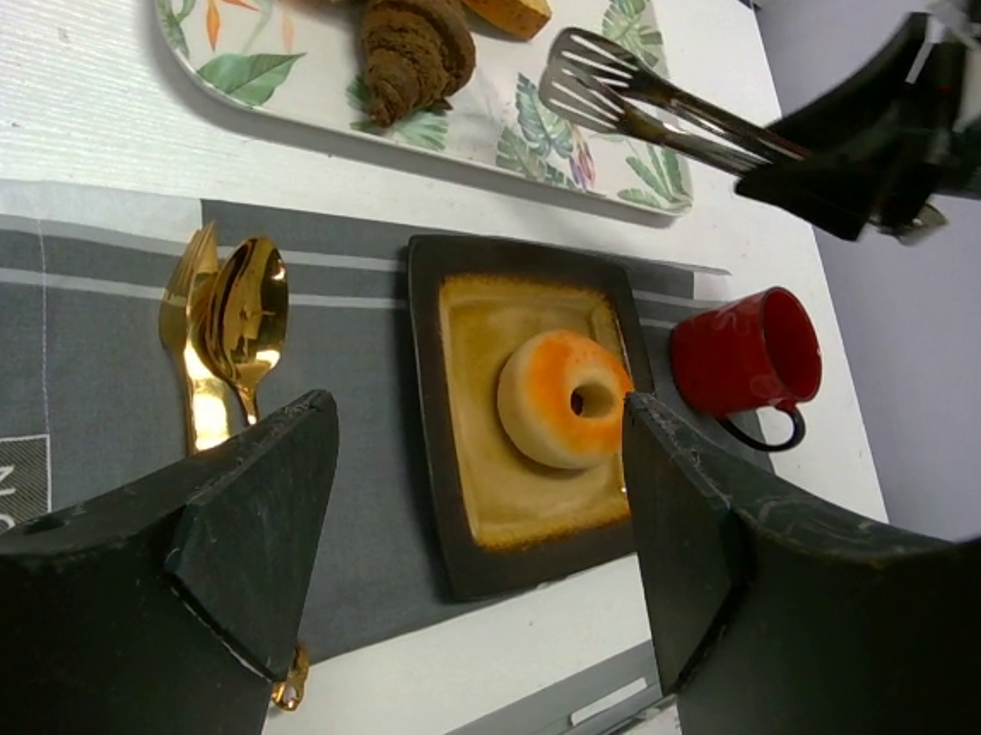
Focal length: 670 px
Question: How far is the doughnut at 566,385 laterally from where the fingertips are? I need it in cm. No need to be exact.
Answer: right by 4

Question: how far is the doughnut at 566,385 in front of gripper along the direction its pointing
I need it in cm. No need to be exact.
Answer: 14

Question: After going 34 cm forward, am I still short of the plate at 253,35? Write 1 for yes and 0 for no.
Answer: 0

